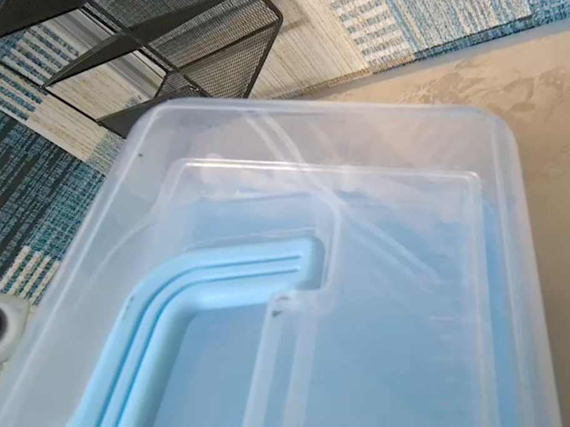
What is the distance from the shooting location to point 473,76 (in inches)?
13.12

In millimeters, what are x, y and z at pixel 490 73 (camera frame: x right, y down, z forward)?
(163, -107, 318)

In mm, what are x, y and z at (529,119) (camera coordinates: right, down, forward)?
(166, -62, 264)

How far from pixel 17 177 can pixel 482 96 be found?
0.679 meters

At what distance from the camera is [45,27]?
758mm

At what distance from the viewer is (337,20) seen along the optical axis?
1.553 feet

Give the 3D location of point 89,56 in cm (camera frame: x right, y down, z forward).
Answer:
(-18.4, -14.4, 50.4)

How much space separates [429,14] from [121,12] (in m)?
0.469

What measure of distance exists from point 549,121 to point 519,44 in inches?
3.73

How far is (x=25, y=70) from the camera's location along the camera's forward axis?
2.465 feet

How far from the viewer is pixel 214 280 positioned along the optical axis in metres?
0.143

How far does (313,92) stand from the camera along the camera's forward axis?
1.911 feet

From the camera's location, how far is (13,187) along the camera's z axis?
743mm

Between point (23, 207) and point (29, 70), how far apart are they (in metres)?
0.187

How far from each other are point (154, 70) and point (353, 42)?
16.95 inches

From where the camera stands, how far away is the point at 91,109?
782 millimetres

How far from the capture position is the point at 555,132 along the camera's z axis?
9.53 inches
